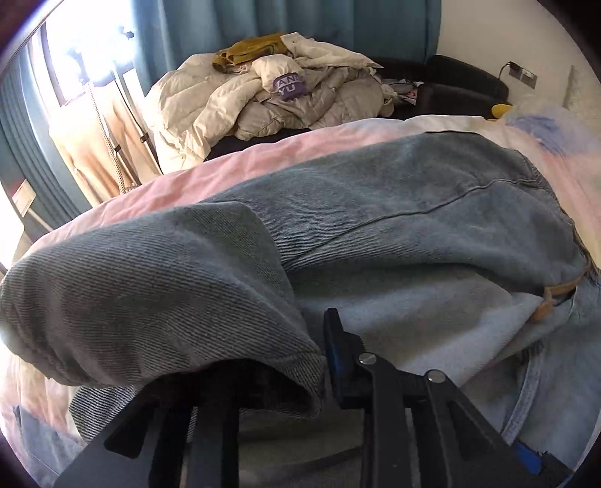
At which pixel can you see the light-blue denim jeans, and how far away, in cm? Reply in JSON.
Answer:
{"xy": [413, 225], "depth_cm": 14.7}

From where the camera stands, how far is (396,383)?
2.53 inches

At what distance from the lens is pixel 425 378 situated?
0.069 metres

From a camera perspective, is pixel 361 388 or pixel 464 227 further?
pixel 464 227

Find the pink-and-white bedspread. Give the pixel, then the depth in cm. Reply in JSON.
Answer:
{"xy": [263, 150], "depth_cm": 24.6}

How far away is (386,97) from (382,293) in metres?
0.899

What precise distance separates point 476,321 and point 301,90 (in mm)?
701

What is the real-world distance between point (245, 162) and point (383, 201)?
0.510ft

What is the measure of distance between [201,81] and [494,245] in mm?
894

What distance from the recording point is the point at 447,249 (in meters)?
0.138

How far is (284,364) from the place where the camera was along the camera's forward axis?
7.5cm

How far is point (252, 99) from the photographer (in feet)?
1.920

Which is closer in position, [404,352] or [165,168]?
[404,352]

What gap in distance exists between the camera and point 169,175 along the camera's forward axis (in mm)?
235

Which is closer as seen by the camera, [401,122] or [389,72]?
[401,122]

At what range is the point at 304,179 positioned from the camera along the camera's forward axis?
180 millimetres

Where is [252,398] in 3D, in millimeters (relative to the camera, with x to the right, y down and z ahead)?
(-17, 50, 70)

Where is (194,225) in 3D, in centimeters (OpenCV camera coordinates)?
(-4.3, -1.3, 8.6)

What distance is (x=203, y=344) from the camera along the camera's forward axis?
2.60 inches
